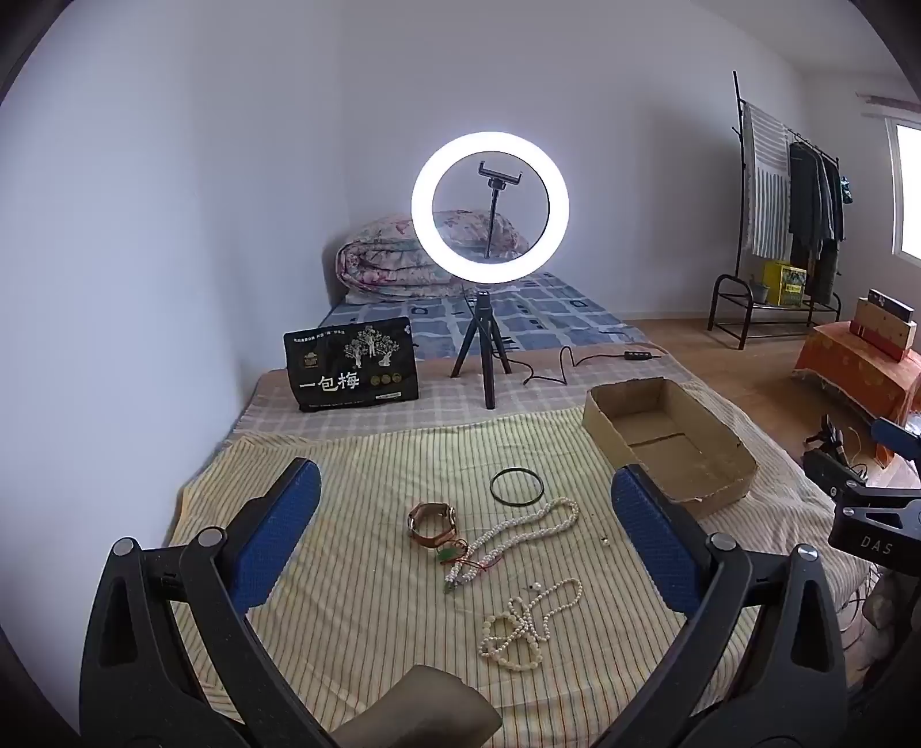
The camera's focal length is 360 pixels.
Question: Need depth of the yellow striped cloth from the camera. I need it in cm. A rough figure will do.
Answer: 28 centimetres

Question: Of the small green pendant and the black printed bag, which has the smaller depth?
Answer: The small green pendant

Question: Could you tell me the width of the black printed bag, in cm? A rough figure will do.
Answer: 15 centimetres

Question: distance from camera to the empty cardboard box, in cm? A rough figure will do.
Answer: 48 centimetres

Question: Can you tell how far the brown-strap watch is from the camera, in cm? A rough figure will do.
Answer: 39 centimetres

